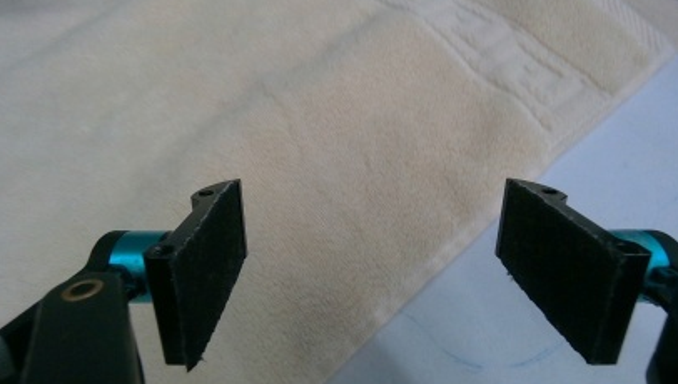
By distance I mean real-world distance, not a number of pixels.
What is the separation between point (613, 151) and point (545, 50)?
0.219 ft

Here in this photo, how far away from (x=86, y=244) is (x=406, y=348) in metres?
0.139

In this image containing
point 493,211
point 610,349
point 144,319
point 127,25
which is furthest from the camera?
point 127,25

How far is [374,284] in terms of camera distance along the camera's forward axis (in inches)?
5.72

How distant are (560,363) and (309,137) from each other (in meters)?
0.136

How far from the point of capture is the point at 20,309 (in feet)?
0.461

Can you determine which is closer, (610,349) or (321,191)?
(610,349)

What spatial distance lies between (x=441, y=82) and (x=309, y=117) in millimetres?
72

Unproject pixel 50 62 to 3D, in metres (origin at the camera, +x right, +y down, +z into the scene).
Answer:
(-0.165, -0.074, 0.202)

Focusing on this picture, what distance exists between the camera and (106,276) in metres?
0.066

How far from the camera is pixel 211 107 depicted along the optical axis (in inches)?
7.27

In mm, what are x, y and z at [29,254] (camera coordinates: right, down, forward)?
(-132, 27, 151)

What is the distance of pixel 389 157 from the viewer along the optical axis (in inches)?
6.72

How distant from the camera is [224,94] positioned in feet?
0.619

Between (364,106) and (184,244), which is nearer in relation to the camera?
(184,244)

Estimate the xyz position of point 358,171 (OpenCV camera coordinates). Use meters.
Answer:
(0.009, -0.010, 0.168)

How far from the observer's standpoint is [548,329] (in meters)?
0.138

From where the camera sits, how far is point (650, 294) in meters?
0.070

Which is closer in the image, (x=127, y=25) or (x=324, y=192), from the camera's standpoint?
(x=324, y=192)

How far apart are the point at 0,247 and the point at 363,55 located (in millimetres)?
192

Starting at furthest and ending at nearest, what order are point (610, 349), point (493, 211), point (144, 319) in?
1. point (493, 211)
2. point (144, 319)
3. point (610, 349)

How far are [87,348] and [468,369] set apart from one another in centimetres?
12.3

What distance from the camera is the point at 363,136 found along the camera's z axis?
17.6cm
